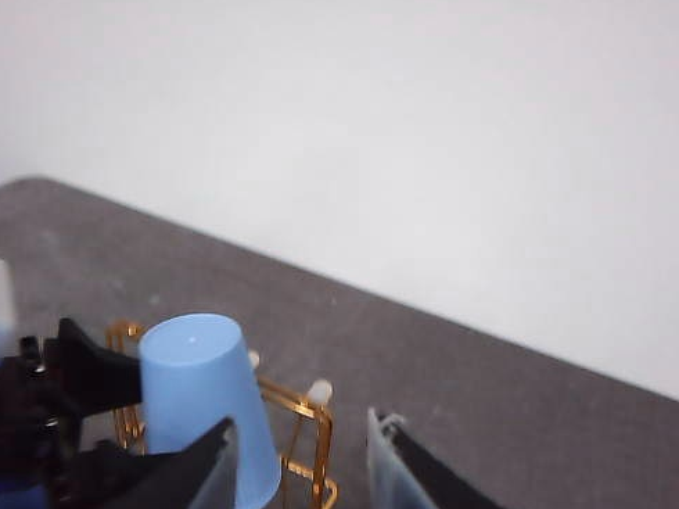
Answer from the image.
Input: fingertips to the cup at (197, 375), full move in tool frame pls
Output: Shift 6.0 cm left, 7.5 cm down and 17.3 cm forward.
